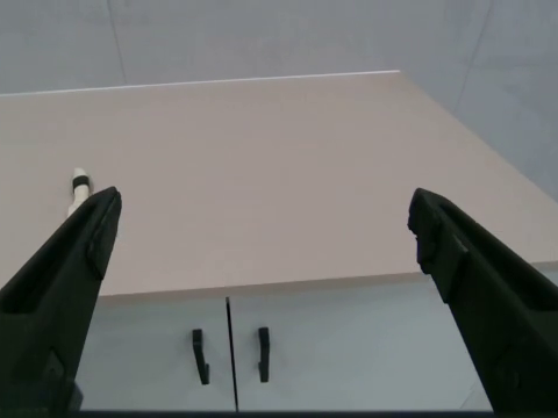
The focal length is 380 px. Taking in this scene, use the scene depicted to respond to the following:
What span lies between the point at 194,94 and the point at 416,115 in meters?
0.396

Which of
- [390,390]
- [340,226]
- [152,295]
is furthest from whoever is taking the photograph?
[390,390]

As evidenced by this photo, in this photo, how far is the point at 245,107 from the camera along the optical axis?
674mm

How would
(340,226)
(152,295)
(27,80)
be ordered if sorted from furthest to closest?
(27,80) → (340,226) → (152,295)

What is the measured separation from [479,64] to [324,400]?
2.551ft

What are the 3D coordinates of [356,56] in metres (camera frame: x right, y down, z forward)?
(0.162, -0.327, 0.829)

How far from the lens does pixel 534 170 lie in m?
1.125

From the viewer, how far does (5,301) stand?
7.2 centimetres

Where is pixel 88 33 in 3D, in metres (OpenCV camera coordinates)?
(-0.377, -0.350, 0.717)

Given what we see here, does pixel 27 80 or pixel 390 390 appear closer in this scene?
pixel 390 390

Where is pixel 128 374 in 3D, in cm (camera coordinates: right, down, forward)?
(-18.6, 20.5, 45.2)

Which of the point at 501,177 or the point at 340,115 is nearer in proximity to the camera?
the point at 501,177

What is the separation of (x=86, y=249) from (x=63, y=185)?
0.480 m

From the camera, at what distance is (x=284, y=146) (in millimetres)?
578

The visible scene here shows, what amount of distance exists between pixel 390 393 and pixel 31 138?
27.12 inches

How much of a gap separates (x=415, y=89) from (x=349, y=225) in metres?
0.408

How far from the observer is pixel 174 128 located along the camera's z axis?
61.5cm

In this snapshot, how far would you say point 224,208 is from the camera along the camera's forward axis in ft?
1.544

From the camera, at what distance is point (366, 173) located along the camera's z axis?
0.532 m

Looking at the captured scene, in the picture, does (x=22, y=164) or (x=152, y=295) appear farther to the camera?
(x=22, y=164)

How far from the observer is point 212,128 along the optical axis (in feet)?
2.022

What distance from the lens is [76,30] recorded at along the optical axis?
2.330ft

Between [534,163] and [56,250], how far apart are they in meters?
1.275
